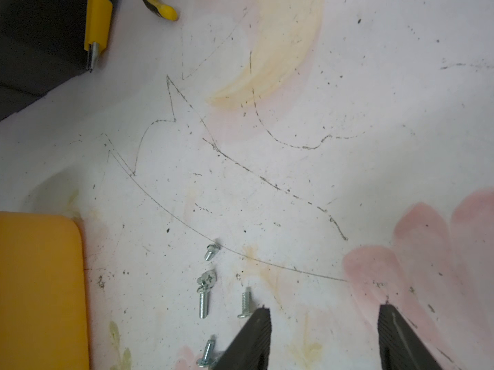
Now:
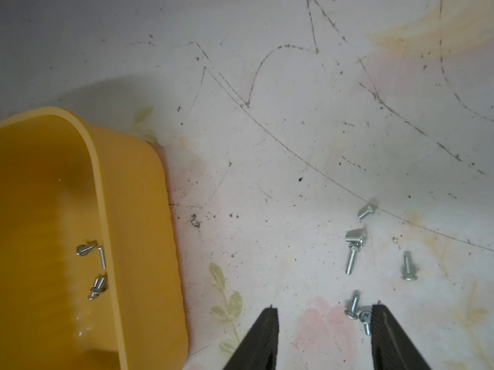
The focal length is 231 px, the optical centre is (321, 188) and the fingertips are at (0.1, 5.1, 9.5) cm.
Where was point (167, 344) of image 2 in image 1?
out of view
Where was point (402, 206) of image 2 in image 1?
[241, 242]
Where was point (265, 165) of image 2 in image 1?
[145, 222]
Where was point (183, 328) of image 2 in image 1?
out of view
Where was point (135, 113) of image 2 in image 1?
[69, 196]
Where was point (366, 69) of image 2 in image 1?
[206, 126]
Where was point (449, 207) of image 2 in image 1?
[276, 235]
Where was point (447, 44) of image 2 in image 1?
[258, 92]
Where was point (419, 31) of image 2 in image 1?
[238, 87]
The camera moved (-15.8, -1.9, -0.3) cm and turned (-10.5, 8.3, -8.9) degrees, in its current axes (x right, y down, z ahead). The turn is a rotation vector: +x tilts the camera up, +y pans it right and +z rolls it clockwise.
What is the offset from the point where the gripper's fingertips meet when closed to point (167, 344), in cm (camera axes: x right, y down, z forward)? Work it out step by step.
Match in image 1: out of view, so can't triangulate
Estimated depth ≈ 19.7 cm
Right of the camera ≈ -13.2 cm
Down from the camera ≈ 12.5 cm
Offset = (right, down, depth) - fingertips = (-13.2, 12.5, 19.7) - (0.1, 5.1, 9.5) = (-13.3, 7.4, 10.2) cm
Between the fingers? no
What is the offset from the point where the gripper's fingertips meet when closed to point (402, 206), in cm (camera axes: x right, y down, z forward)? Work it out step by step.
Match in image 1: (241, 242)
Lens distortion: small
Corrected for the turn = (241, 242) rotated by (10.5, -8.3, 8.9) degrees = (199, 185)
Shift in x = 199 - 402 = -203 px
Pixels from centre = 199 - 321 = -122 px
Depth = (focal length * move right - pixels from centre * move ahead) / shift = (231 * (-15.8) - (-122) * (-0.3)) / (-203) = (-3649.8 - 36.6) / (-203) = -3686.4 / (-203) = 18.2 cm
Right of the camera = (x - centre x) * depth / focal length = (402 - 321) * 18.2 / 231 = 6.4 cm
Down from the camera = (y - centre y) * depth / focal length = (206 - 188) * 18.2 / 231 = 1.4 cm
Offset = (right, down, depth) - fingertips = (6.4, 1.4, 18.2) - (0.1, 5.1, 9.5) = (6.3, -3.7, 8.7) cm
Between the fingers? no
